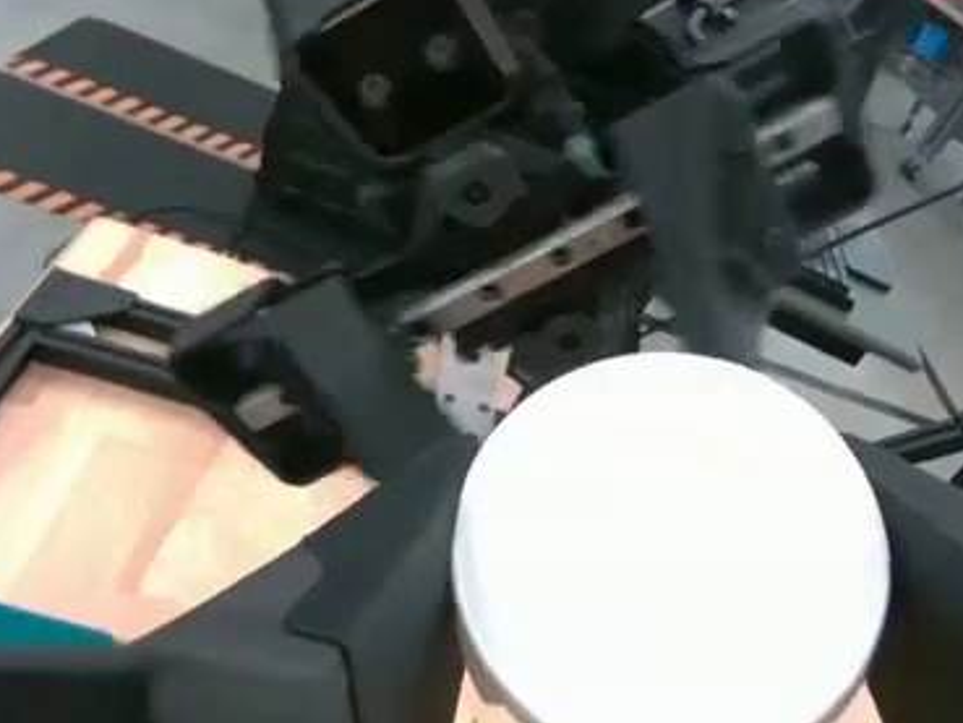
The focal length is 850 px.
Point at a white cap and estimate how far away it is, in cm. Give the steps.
Pixel: (672, 557)
Edges: (452, 566), (888, 566)
Size in pixels = 888 - 452 = 436 px
Physical size ≈ 4.3 cm
Distance from the camera = focal length * physical size / size in pixels = 850 * 4.3 / 436 = 8.4 cm
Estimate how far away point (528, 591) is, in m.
0.08
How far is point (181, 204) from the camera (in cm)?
211.1
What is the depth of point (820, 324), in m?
1.03
